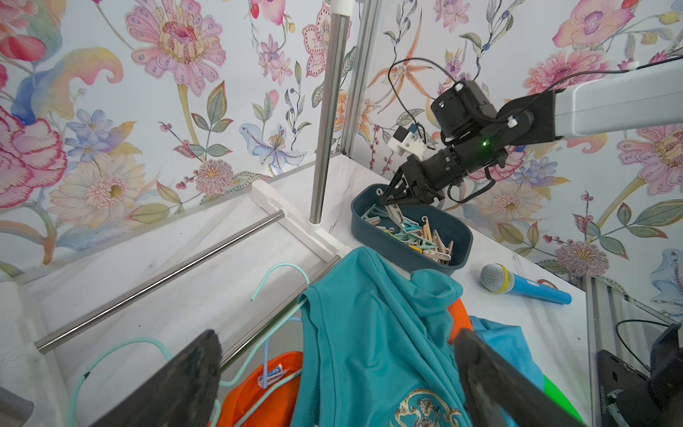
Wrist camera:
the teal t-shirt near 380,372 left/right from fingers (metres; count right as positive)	0.04
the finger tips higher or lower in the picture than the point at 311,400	higher
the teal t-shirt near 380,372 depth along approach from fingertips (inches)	3
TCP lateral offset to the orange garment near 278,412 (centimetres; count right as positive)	-5
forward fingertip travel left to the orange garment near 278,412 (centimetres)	4
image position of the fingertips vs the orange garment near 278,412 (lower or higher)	higher
